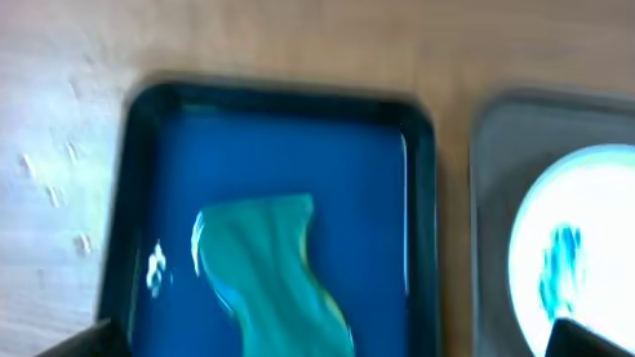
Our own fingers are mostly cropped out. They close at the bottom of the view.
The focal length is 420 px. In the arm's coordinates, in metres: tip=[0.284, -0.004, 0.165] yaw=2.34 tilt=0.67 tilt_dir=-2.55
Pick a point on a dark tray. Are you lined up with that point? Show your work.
Dark tray: at (230, 141)
Going straight down, the gripper lands at: (300, 302)
Offset right in the image ≈ -0.049 m
Offset up in the image ≈ 0.105 m
Image right, in the arm's axes = (cos(yaw), sin(yaw)) = (cos(2.34), sin(2.34)) = (-0.696, 0.718)
Image up, in the arm's axes = (-sin(yaw), cos(yaw)) = (-0.718, -0.696)
Move = offset right · image right + offset up · image up = -0.049 · (-0.696, 0.718) + 0.105 · (-0.718, -0.696) = (-0.041, -0.108) m
New position = tip + move = (0.284, -0.004) + (-0.041, -0.108) = (0.243, -0.112) m
Length of the move = √((-0.041)² + (-0.108)²) = 0.116 m
Lined up (within 0.02 m)? 0.116 ≥ 0.02, so no
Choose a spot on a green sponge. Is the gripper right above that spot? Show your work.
Green sponge: at (251, 231)
Going straight down, the gripper lands at: (300, 302)
Offset right in the image ≈ -0.030 m
Offset up in the image ≈ 0.041 m
Image right, in the arm's axes = (cos(yaw), sin(yaw)) = (cos(2.34), sin(2.34)) = (-0.696, 0.718)
Image up, in the arm's axes = (-sin(yaw), cos(yaw)) = (-0.718, -0.696)
Move = offset right · image right + offset up · image up = -0.030 · (-0.696, 0.718) + 0.041 · (-0.718, -0.696) = (-0.009, -0.050) m
New position = tip + move = (0.284, -0.004) + (-0.009, -0.050) = (0.275, -0.054) m
Length of the move = √((-0.009)² + (-0.050)²) = 0.051 m
Lined up (within 0.02 m)? 0.051 ≥ 0.02, so no
